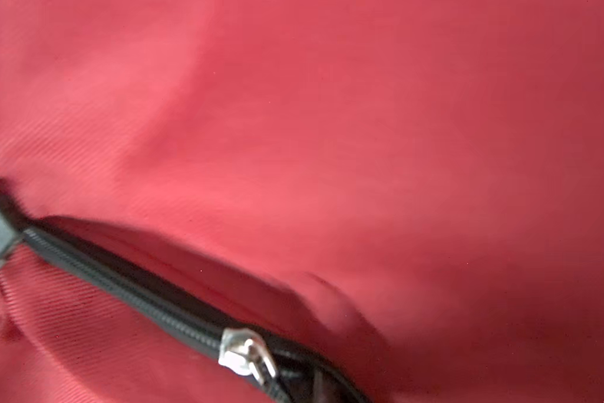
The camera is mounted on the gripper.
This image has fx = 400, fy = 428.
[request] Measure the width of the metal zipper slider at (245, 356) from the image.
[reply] Roughly 1.5 cm.
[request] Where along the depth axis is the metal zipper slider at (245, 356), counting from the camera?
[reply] Depth: 9.8 cm.
